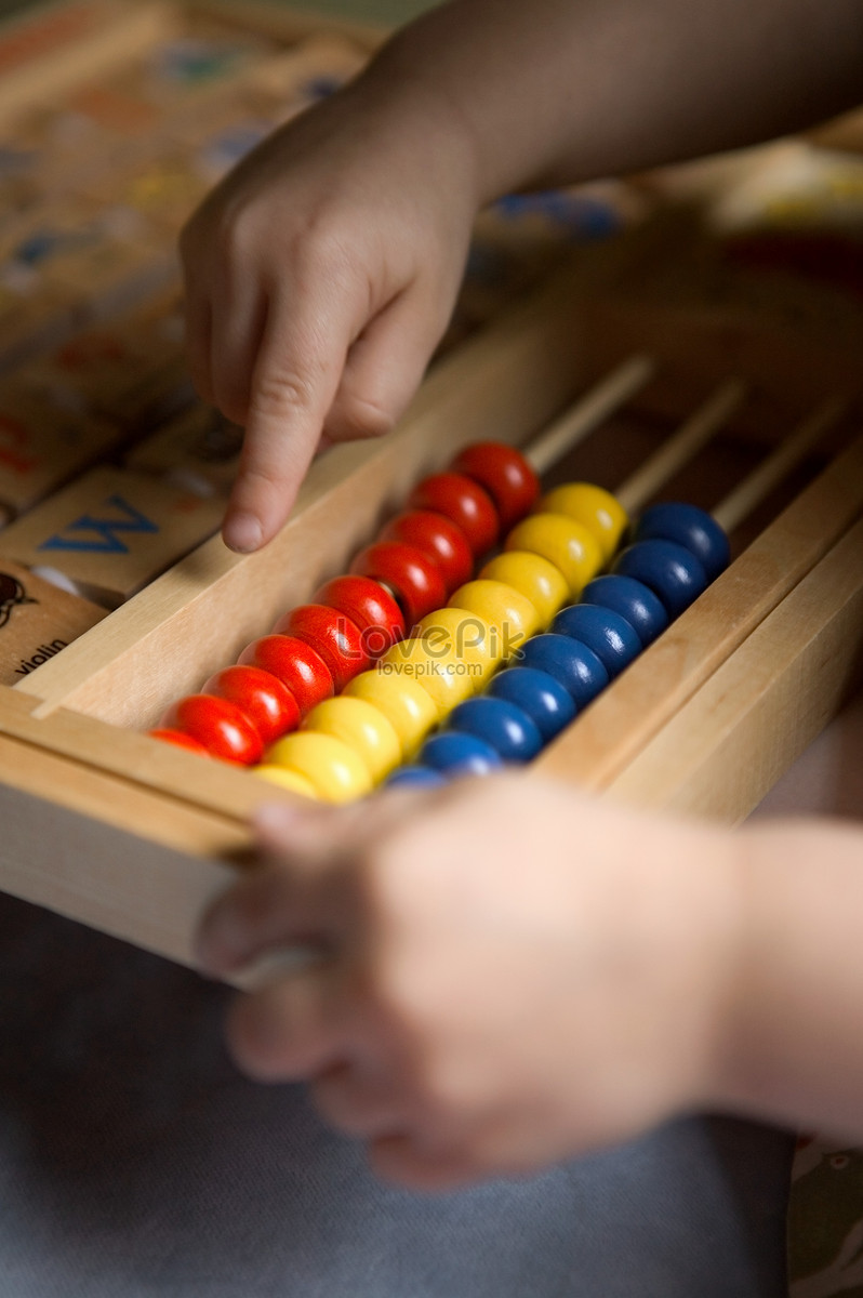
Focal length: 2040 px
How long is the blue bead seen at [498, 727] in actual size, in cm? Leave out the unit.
1.6
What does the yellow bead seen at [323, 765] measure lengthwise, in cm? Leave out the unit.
1.7
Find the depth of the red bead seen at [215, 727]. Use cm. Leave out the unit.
34.5
